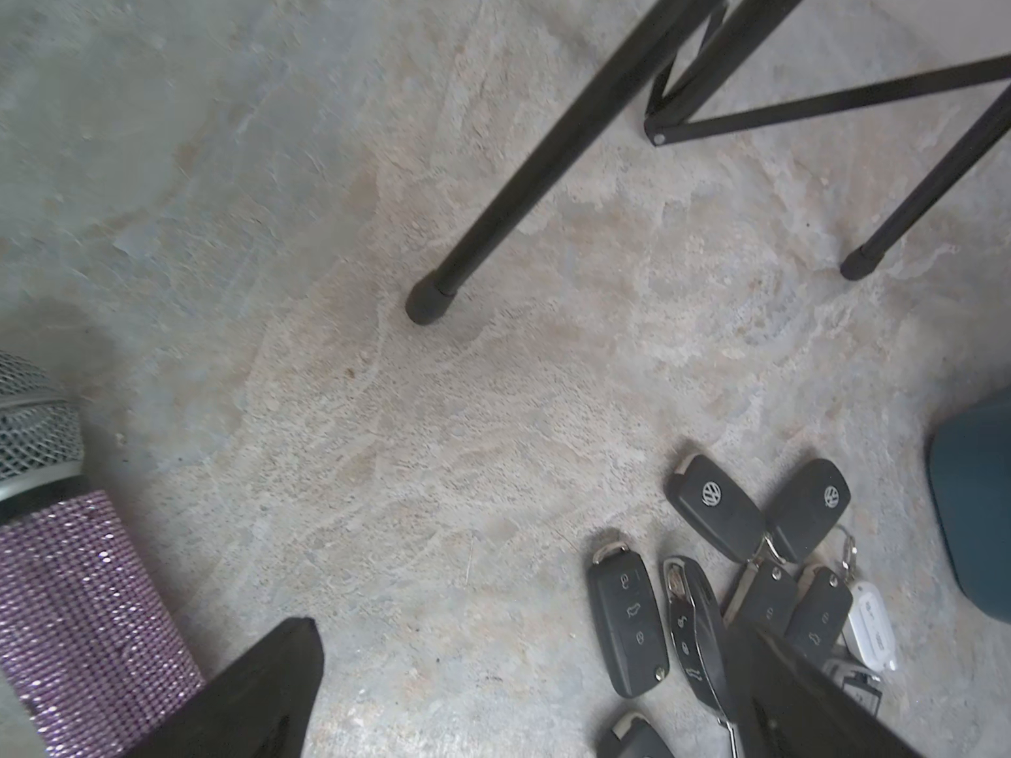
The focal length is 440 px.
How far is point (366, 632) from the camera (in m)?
0.197
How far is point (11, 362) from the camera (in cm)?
14.4
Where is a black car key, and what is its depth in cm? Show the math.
Location: (621, 593)
Edge pixels: (596, 626), (658, 611)
Size in the image = √((658 − 596)² + (626 − 611)²) = 64 px
Real size ≈ 3.4 cm
Distance from the camera = focal length × real size ÷ size in the image = 440 × 3.4 ÷ 64 = 23.4 cm
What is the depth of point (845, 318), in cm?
30.8
